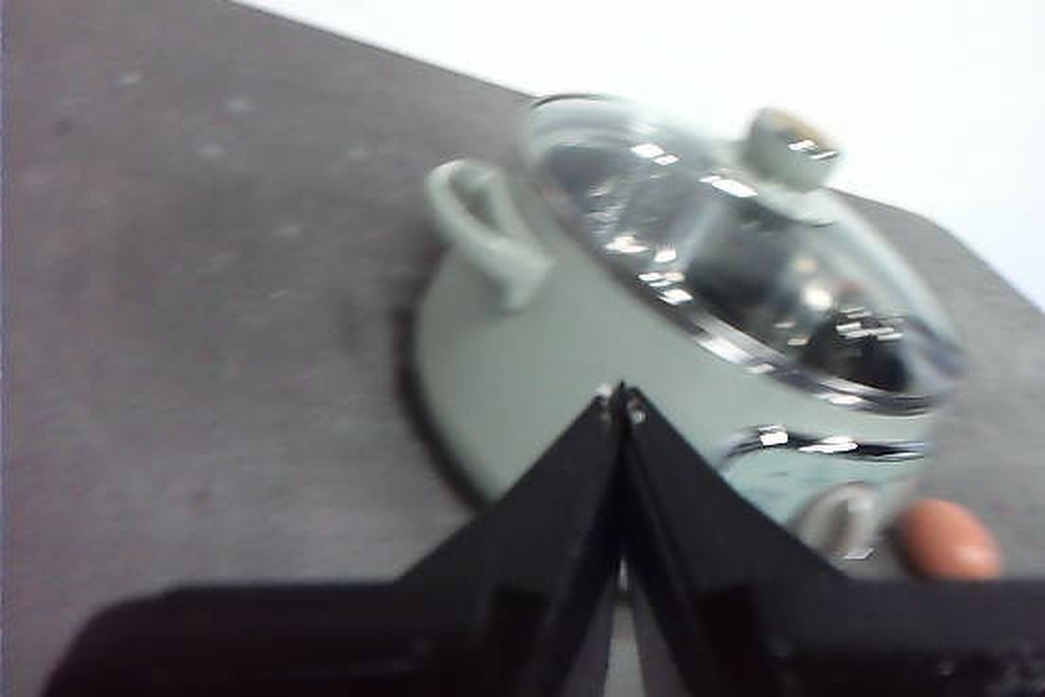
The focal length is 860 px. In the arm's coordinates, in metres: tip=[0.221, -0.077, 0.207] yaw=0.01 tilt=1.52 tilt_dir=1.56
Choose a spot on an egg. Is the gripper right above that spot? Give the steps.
Egg: pixel (943, 536)
Going straight down, the gripper lands: below the picture
Gap right in the picture ≈ 0.282 m
Gap up in the picture ≈ 0.268 m
Picture right, in the arm's axes = (cos(yaw), sin(yaw)) = (cos(0.01), sin(0.01)) = (1.000, 0.010)
Picture up, in the arm's axes = (-sin(yaw), cos(yaw)) = (-0.010, 1.000)
Move = gap right × picture right + gap up × picture up = 0.282 × (1.000, 0.010) + 0.268 × (-0.010, 1.000) = (0.279, 0.271) m
New position = tip + move = (0.221, -0.077) + (0.279, 0.271) = (0.500, 0.194) m
Distance to move = √(0.279² + 0.271²) = 0.389 m
Lined up (within 0.02 m)? 0.389 ≥ 0.02, so no
